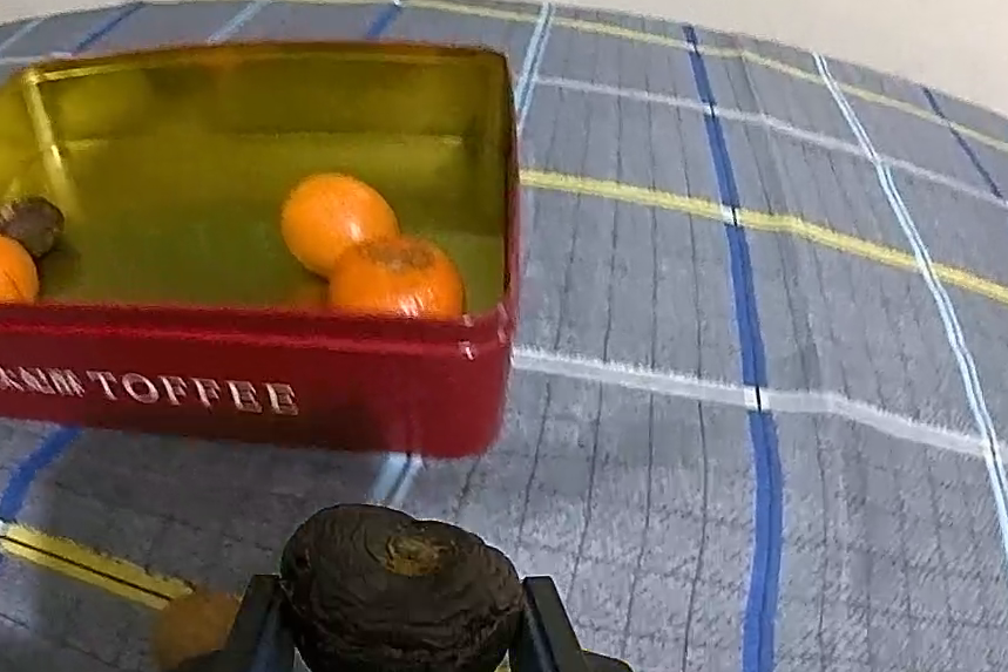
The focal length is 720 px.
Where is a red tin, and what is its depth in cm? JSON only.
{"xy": [171, 158], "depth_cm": 31.1}
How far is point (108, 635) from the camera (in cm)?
16.6
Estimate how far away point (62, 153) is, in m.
0.323
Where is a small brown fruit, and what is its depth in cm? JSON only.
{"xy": [198, 619], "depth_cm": 15.0}
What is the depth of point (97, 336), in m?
0.178
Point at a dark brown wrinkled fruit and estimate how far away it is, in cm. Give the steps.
Location: (406, 613)
Edge pixels: (282, 583), (509, 642)
Size in pixels = √((509 - 282)² + (642 - 583)²) = 235 px
True size ≈ 3.6 cm
Depth = focal length × true size / size in pixels = 720 × 3.6 / 235 = 11.0 cm
